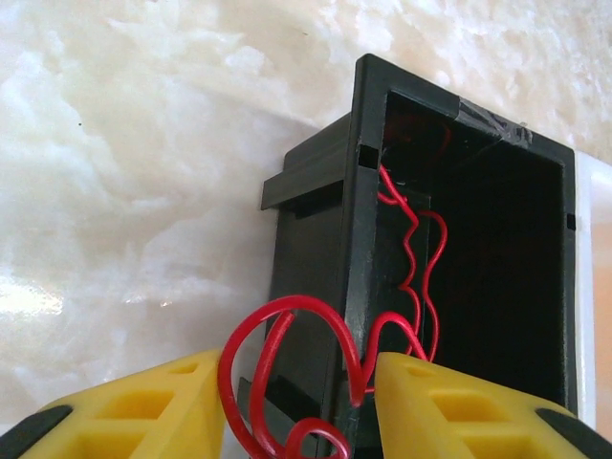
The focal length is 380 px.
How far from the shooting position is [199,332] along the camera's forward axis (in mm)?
163

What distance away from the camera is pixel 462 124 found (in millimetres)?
140

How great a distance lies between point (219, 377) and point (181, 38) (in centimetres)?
15.5

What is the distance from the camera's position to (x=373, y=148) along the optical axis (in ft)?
0.38

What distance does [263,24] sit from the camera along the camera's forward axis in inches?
7.54

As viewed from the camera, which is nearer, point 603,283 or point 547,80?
point 603,283

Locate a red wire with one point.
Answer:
(286, 303)

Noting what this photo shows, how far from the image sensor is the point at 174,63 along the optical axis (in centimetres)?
16.9

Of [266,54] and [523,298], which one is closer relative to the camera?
[523,298]

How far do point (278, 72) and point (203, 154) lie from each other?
62 millimetres

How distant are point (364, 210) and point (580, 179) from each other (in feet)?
0.42

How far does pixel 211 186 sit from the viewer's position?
0.17 metres

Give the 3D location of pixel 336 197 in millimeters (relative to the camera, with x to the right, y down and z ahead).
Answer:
(12, -12, 128)

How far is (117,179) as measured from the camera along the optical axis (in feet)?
0.51

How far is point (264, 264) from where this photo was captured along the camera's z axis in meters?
0.18

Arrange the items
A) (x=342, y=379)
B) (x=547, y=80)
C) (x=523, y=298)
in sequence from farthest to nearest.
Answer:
(x=547, y=80) > (x=523, y=298) > (x=342, y=379)

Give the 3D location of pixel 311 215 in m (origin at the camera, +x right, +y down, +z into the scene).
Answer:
(0.005, -0.007, 0.146)

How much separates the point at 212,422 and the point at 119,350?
0.09m
